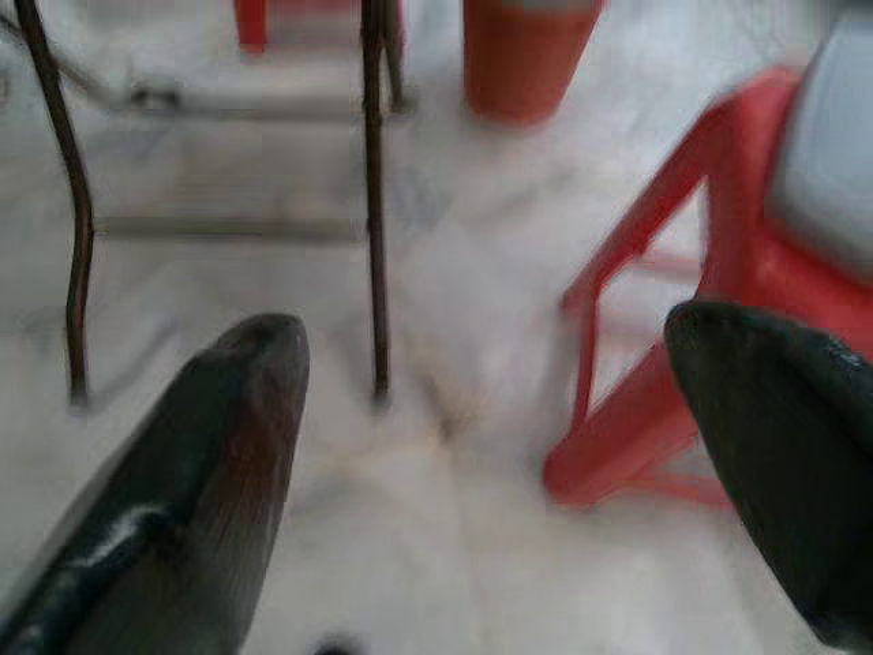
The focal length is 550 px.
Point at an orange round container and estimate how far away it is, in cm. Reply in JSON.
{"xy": [529, 53], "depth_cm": 88.7}
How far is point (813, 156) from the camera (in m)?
0.352
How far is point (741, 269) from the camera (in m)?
0.355
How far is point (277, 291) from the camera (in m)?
0.857
